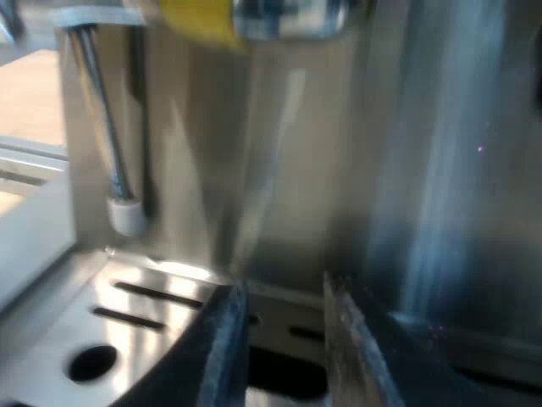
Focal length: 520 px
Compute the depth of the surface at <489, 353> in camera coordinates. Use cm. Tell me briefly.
The surface at <489, 353> has a depth from the camera of 20.2 cm.
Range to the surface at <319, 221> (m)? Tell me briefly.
From the lens, the surface at <319, 221> is about 0.207 m away.
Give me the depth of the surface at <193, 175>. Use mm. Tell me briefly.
The camera is separated from the surface at <193, 175> by 214 mm.
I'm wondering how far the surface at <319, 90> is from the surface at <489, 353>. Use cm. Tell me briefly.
Straight-line distance, the surface at <489, 353> to the surface at <319, 90>: 12.0 cm.
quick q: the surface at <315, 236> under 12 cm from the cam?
nope
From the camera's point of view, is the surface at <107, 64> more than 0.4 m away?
nope
